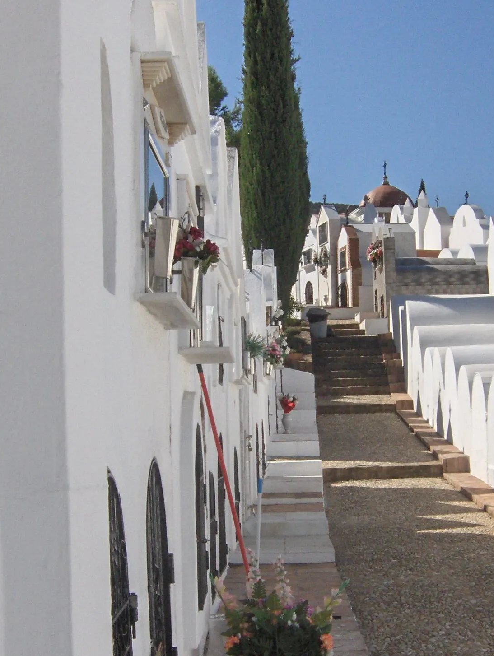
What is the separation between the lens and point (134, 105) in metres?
4.29

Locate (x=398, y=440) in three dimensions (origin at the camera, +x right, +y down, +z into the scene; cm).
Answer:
(327, 242, 2120)

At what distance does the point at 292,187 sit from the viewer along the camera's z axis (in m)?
30.5

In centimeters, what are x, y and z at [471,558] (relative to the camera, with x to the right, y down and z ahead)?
(247, 255, 1083)

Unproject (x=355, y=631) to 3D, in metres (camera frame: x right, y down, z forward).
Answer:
(0.83, 2.33, 7.55)

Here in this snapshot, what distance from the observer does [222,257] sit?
10.2 m

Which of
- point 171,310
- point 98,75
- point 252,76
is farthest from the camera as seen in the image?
point 252,76

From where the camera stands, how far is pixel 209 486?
8.14 m

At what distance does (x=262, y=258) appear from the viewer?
93.3 feet

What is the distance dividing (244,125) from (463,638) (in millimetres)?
24238

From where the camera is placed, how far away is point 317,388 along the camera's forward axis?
88.1 feet

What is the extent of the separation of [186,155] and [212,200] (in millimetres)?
2693

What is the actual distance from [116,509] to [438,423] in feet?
61.4

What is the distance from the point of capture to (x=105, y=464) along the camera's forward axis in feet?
9.41

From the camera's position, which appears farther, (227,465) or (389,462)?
(389,462)

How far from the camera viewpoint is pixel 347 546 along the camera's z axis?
1194cm

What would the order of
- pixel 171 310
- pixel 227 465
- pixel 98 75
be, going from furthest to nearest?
1. pixel 227 465
2. pixel 171 310
3. pixel 98 75

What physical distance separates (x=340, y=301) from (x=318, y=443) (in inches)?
996

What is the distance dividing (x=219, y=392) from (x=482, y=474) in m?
8.23

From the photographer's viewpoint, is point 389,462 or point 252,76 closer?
point 389,462

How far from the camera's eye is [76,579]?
8.24 ft

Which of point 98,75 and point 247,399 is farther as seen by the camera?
point 247,399

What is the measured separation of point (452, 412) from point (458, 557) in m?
9.05
